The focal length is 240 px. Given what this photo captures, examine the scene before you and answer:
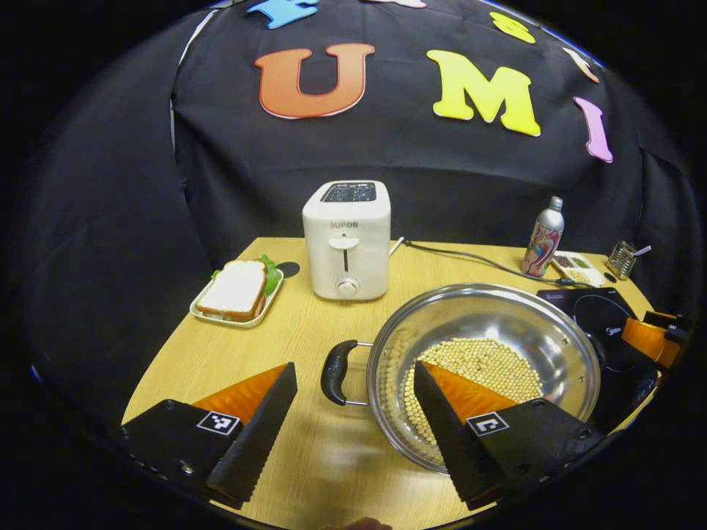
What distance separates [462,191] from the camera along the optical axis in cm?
55.7

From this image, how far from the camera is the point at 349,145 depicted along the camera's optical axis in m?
0.510

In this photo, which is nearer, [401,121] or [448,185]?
[401,121]

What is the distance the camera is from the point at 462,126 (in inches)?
18.45

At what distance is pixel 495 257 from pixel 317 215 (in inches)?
16.24

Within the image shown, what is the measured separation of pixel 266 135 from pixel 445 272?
0.560 meters

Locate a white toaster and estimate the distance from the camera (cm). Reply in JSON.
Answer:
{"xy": [346, 240], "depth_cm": 29.2}

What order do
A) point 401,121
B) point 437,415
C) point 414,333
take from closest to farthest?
point 437,415 < point 414,333 < point 401,121

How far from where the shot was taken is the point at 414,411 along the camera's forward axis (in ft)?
0.619

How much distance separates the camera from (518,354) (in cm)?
22.9

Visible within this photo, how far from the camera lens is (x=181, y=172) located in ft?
1.537

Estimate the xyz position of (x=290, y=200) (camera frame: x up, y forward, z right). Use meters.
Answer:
(0.191, 0.579, -0.165)

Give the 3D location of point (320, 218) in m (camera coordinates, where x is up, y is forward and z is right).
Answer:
(0.065, 0.286, -0.041)

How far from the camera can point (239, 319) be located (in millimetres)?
294

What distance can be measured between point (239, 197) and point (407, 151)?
460 mm

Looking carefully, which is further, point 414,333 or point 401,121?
point 401,121

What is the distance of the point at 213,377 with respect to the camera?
224 millimetres

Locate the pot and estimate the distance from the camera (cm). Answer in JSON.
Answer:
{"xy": [482, 368], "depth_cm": 22.6}

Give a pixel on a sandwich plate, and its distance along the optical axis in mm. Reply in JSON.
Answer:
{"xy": [233, 293], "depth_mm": 317}

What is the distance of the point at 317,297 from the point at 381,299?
10.3cm
